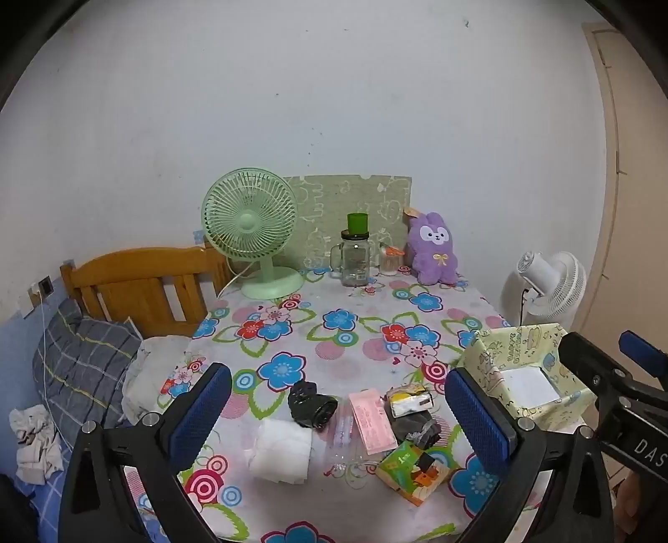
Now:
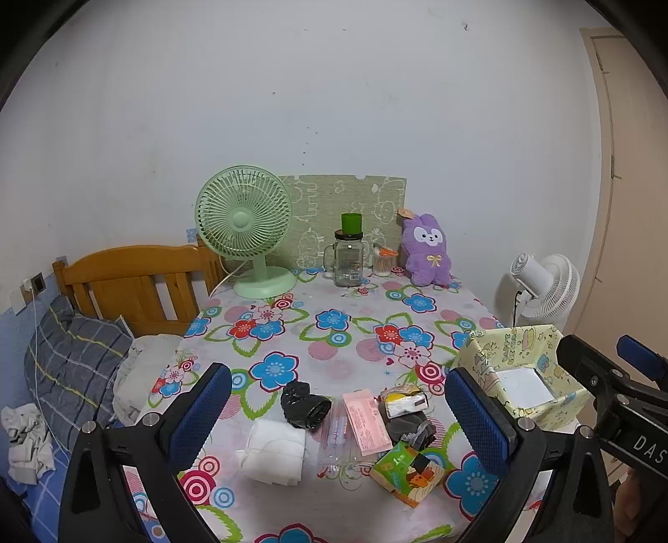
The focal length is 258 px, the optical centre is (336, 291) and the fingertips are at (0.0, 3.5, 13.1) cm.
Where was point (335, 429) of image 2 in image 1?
[341, 428]
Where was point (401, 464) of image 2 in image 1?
[406, 463]
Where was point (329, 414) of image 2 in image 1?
[335, 414]
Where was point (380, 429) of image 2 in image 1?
[386, 428]
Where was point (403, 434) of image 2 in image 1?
[408, 433]
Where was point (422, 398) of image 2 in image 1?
[427, 398]
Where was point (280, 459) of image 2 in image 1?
[287, 458]
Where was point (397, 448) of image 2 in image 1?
[402, 447]
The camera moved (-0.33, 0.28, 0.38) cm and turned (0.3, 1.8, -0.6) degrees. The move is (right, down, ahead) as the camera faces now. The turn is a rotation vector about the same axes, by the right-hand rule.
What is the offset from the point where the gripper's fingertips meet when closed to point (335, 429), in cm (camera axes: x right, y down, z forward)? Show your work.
In image 1: (341, 428)
Lens distortion: too large to triangulate
Depth by eye ≈ 29.3 cm
Right of the camera ≈ -0.2 cm
Down from the camera ≈ 17.4 cm
Offset = (right, down, depth) − fingertips = (-0.2, 17.4, 29.3) − (0.0, 3.5, 13.1) = (-0.2, 13.9, 16.2) cm
Would closing now pinch that exact spot? no
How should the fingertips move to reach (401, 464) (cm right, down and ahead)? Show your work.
In image 1: (406, 463)
Lens distortion: too large to triangulate
Depth by eye ≈ 23.5 cm
Right of the camera ≈ 7.3 cm
Down from the camera ≈ 19.3 cm
Offset = (right, down, depth) − fingertips = (7.3, 19.3, 23.5) − (0.0, 3.5, 13.1) = (7.3, 15.8, 10.4) cm
Would closing now pinch that exact spot? no
